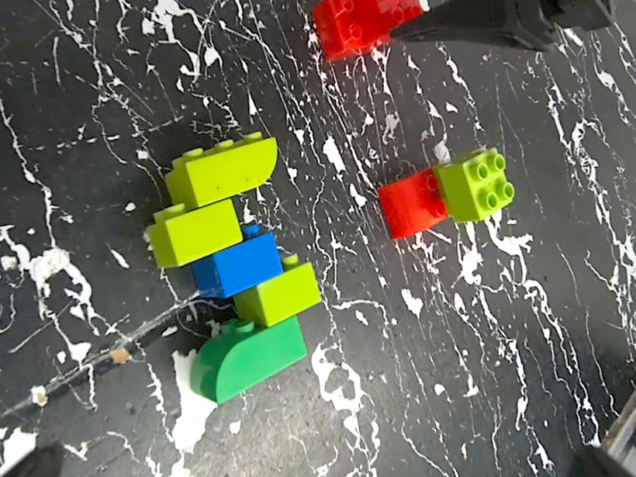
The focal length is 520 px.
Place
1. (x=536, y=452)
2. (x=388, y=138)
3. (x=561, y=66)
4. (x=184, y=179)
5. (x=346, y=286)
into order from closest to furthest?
(x=184, y=179) < (x=346, y=286) < (x=388, y=138) < (x=536, y=452) < (x=561, y=66)

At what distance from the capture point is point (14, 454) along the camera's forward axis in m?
0.211

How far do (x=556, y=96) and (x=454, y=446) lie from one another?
277 millimetres

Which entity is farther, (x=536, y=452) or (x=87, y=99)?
(x=536, y=452)

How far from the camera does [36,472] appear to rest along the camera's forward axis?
8.8 cm

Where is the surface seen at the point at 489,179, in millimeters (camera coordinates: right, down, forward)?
(95, -32, 287)

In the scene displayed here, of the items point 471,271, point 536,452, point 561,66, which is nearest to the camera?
point 471,271

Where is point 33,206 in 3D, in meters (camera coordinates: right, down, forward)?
(-0.119, -0.014, 0.217)

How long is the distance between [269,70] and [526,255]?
0.769 feet

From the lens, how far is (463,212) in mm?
291

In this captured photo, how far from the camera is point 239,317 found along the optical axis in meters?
0.259

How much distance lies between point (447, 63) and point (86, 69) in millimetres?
240

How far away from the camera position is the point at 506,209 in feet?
1.256

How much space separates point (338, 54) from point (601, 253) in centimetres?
29.7

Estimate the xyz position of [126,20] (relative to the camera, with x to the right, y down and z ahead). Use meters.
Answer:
(-0.092, -0.099, 0.241)

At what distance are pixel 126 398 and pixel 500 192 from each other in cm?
21.1

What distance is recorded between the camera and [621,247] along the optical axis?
46.5 centimetres

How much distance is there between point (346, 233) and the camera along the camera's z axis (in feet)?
0.992

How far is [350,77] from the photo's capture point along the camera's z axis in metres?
0.312

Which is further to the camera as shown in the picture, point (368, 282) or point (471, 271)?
point (471, 271)

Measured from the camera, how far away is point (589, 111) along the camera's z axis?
45.5cm

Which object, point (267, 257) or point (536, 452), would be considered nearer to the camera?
point (267, 257)

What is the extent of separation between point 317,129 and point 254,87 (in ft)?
0.143
